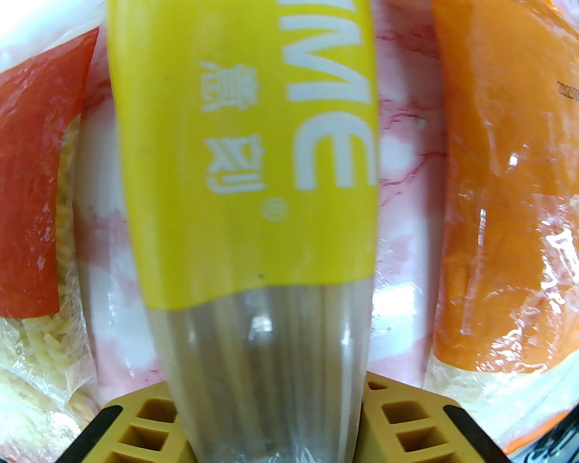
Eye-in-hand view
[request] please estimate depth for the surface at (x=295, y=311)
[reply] 2 inches.
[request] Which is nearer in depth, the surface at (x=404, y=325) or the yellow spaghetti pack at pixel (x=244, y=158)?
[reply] The yellow spaghetti pack at pixel (x=244, y=158).
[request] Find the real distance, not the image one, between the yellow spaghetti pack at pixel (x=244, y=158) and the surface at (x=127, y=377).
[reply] 4 inches.
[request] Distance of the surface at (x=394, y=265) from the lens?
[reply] 4 inches.
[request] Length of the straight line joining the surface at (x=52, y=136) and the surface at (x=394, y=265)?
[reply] 4 inches.
